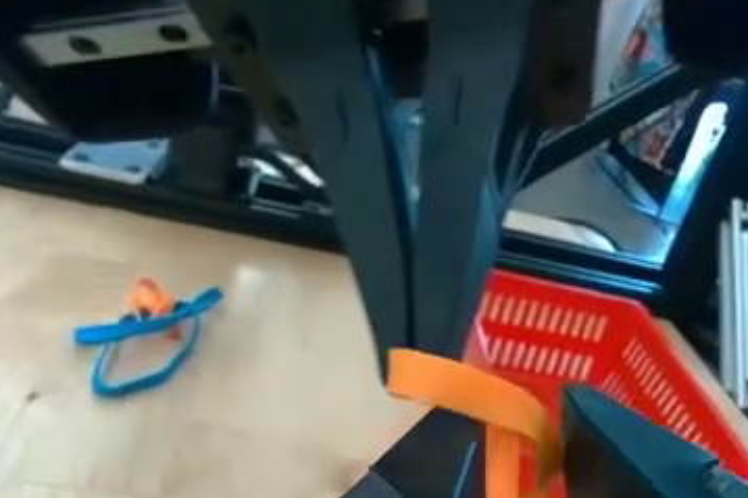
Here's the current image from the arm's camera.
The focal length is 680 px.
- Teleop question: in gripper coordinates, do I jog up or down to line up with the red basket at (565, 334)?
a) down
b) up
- a)
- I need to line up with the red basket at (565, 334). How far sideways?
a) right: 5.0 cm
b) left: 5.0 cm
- a)
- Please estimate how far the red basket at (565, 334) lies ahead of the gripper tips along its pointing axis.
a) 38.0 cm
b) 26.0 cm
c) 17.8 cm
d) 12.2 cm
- b)
